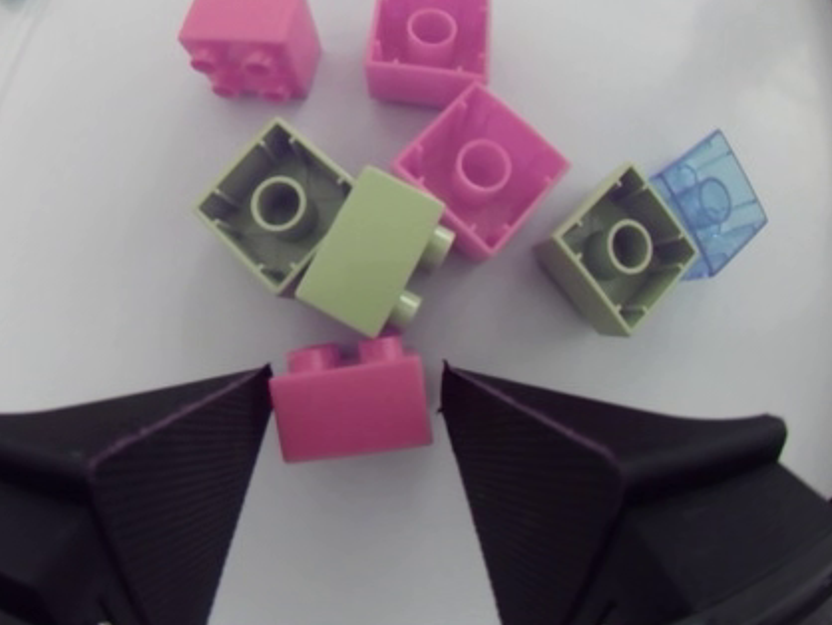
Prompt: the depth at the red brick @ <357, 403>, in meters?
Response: 0.092 m

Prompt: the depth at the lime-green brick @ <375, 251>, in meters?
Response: 0.092 m

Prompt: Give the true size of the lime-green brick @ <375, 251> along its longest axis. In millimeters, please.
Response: 32 mm

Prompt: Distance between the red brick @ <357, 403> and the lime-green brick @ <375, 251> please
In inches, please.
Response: 1.3 in

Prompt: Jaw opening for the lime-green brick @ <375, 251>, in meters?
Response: 0.019 m

